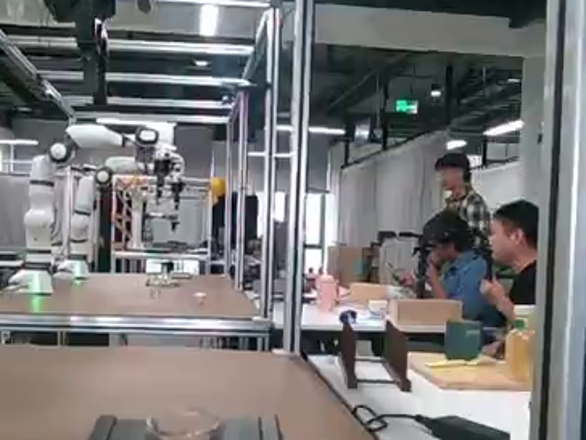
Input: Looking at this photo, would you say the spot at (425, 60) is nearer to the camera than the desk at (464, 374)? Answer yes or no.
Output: No.
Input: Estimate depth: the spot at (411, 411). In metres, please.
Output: Approximately 1.12 m.
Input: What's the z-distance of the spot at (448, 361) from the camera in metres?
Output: Approximately 1.54 m.
